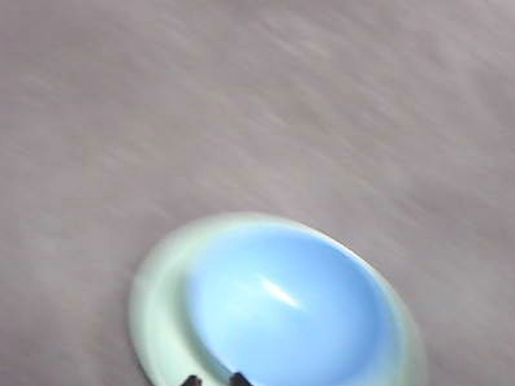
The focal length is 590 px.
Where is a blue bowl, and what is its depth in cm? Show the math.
Location: (289, 308)
Endpoints: (201, 254), (386, 372)
Apparent size = √((386 - 201)² + (372 - 254)²) = 219 px
Physical size ≈ 15.9 cm
Depth = focal length × physical size / apparent size = 590 × 15.9 / 219 = 42.8 cm
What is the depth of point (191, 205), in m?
0.524
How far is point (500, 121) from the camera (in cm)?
66.7
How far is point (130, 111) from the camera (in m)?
0.598
